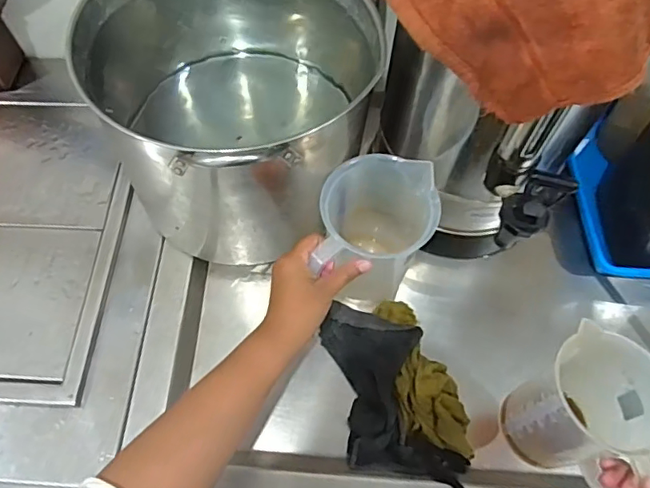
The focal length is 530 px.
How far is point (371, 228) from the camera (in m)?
0.542
